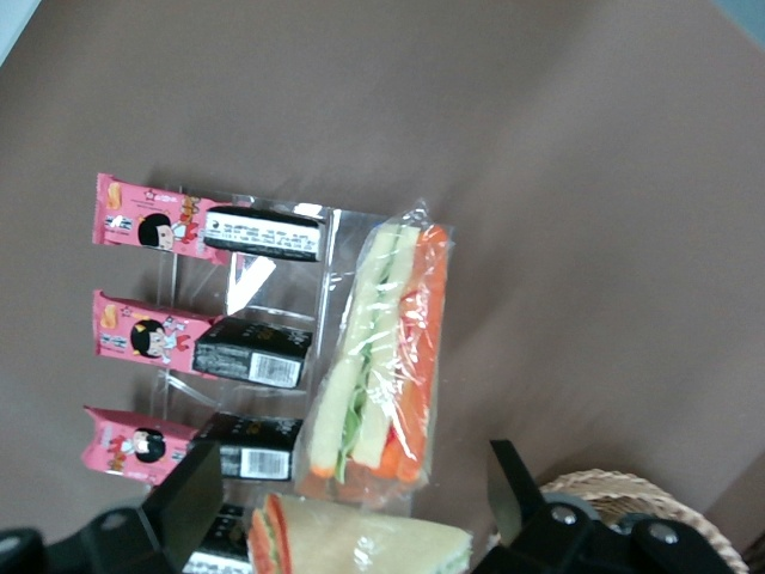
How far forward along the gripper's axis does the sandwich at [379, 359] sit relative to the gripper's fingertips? 67 millimeters.
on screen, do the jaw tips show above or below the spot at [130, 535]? Above.
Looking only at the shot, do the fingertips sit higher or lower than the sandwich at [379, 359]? Lower.
